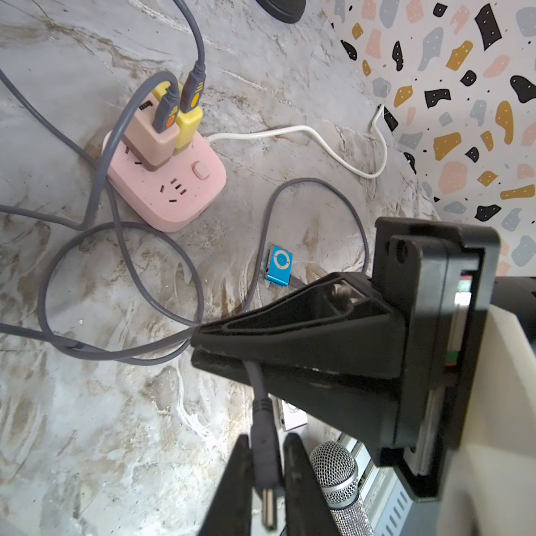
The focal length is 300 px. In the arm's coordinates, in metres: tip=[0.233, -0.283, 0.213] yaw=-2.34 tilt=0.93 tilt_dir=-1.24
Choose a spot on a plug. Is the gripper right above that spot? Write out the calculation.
Plug: pixel (266, 464)
Spot straight below the gripper: (267, 449)
Error right in the image: about -0.007 m
Error up in the image: about -0.001 m
Image right, in the arm's axes = (cos(yaw), sin(yaw)) = (cos(-2.34), sin(-2.34)) = (-0.696, -0.718)
Image up, in the arm's axes = (-sin(yaw), cos(yaw)) = (0.718, -0.696)
Move = error right * image right + error up * image up = -0.007 * (-0.696, -0.718) + (-0.001) * (0.718, -0.696) = (0.004, 0.006) m
New position = tip + move = (0.233, -0.283) + (0.004, 0.006) = (0.237, -0.277) m
Length of the move = sqrt(0.004^2 + 0.006^2) = 0.007 m
Lined up (within 0.02 m)? 0.007 < 0.02, so yes
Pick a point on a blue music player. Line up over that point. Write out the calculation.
Blue music player: pixel (278, 265)
Spot straight below the gripper: (267, 449)
Error right in the image: about 0.126 m
Error up in the image: about 0.143 m
Image right, in the arm's axes = (cos(yaw), sin(yaw)) = (cos(-2.34), sin(-2.34)) = (-0.696, -0.718)
Image up, in the arm's axes = (-sin(yaw), cos(yaw)) = (0.718, -0.696)
Move = error right * image right + error up * image up = 0.126 * (-0.696, -0.718) + 0.143 * (0.718, -0.696) = (0.015, -0.190) m
New position = tip + move = (0.233, -0.283) + (0.015, -0.190) = (0.248, -0.473) m
Length of the move = sqrt(0.015^2 + (-0.190)^2) = 0.191 m
Lined up to begin with (within 0.02 m)? 0.191 >= 0.02, so no
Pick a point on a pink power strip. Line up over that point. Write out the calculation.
Pink power strip: pixel (178, 194)
Spot straight below the gripper: (267, 449)
Error right in the image: about 0.001 m
Error up in the image: about 0.180 m
Image right, in the arm's axes = (cos(yaw), sin(yaw)) = (cos(-2.34), sin(-2.34)) = (-0.696, -0.718)
Image up, in the arm's axes = (-sin(yaw), cos(yaw)) = (0.718, -0.696)
Move = error right * image right + error up * image up = 0.001 * (-0.696, -0.718) + 0.180 * (0.718, -0.696) = (0.129, -0.126) m
New position = tip + move = (0.233, -0.283) + (0.129, -0.126) = (0.362, -0.409) m
Length of the move = sqrt(0.129^2 + (-0.126)^2) = 0.180 m
Lined up to begin with (within 0.02 m)? 0.180 >= 0.02, so no
